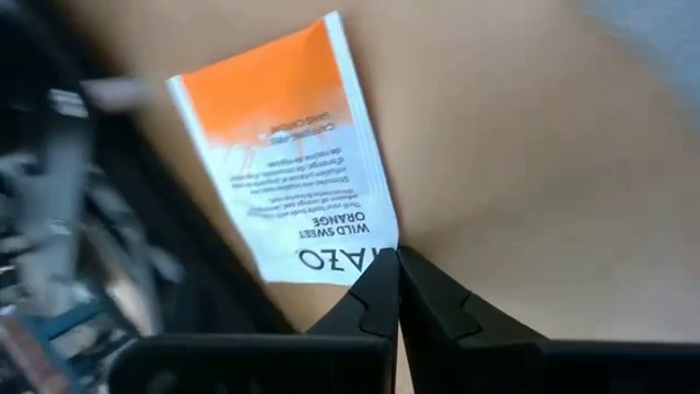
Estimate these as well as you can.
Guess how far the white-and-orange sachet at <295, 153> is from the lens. Roughly 11.7 centimeters.
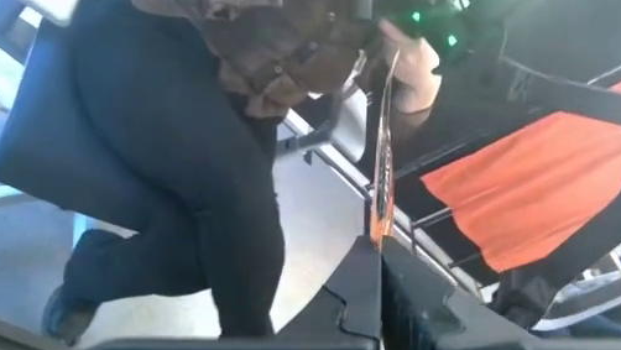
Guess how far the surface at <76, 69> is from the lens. Roughly 61.0 centimeters.
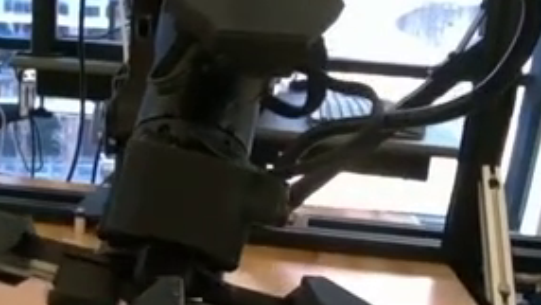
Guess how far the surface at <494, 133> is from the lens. Roughly 65.0 centimeters.
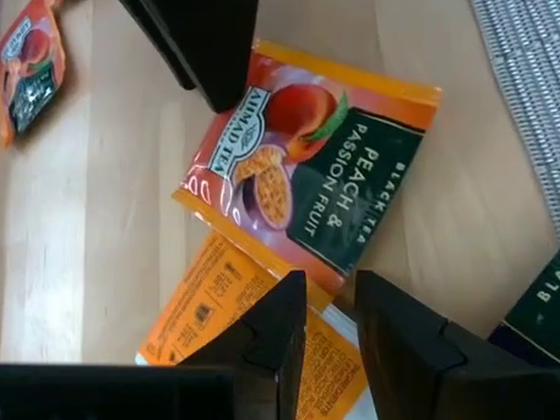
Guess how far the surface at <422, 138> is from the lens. Roughly 10.4 centimeters.
